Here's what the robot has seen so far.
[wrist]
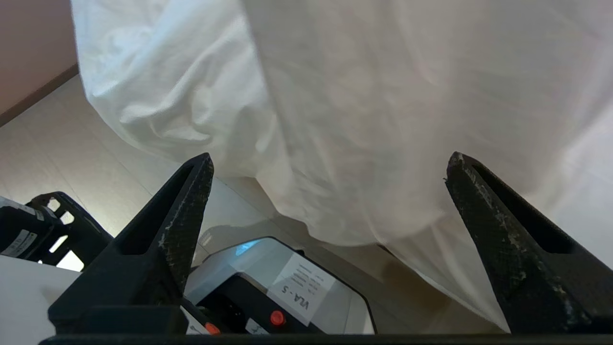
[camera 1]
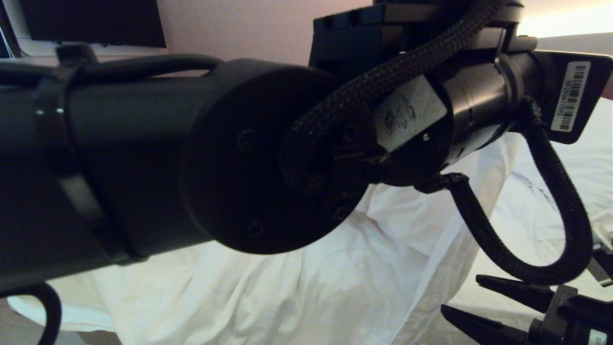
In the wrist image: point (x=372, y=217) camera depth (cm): 35
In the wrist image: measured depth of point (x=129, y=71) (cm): 46
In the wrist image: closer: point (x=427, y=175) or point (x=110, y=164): point (x=427, y=175)
